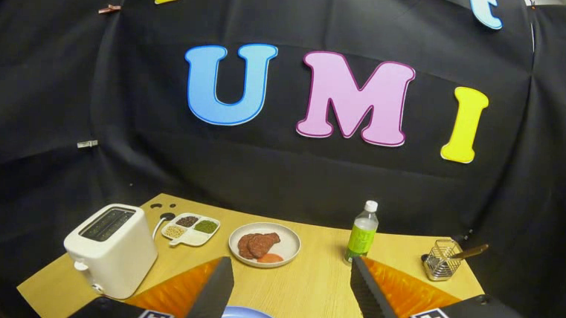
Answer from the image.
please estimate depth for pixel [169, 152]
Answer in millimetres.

around 878 millimetres

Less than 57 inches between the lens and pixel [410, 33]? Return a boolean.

true

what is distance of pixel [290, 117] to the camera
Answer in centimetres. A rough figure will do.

around 75 centimetres

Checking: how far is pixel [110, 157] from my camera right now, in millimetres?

around 904 millimetres

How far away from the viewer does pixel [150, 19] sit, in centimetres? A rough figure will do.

around 74 centimetres

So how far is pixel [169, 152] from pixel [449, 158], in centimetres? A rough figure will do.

around 102 centimetres

